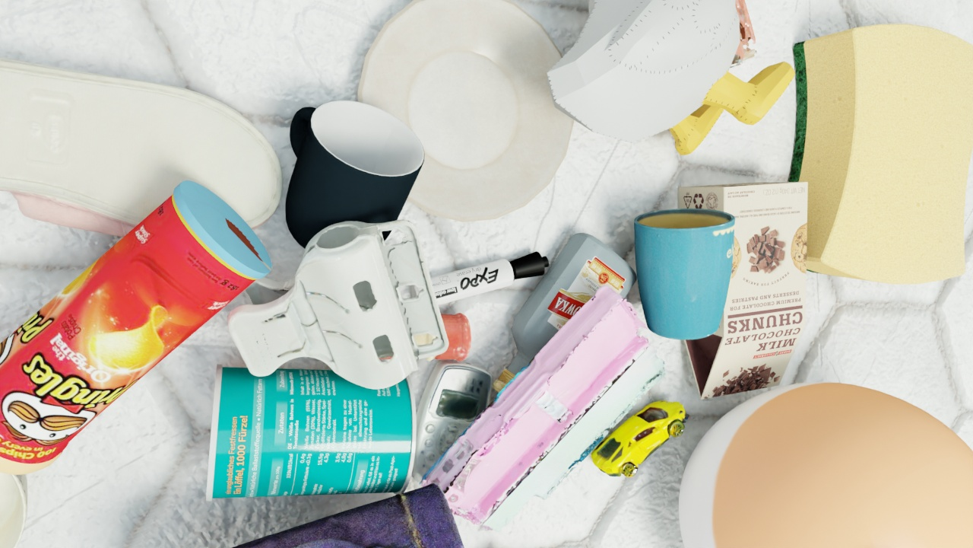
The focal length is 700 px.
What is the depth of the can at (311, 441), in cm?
54.4
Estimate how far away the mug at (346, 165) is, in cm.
53.0
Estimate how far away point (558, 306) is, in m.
0.611
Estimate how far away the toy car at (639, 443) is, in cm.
67.7
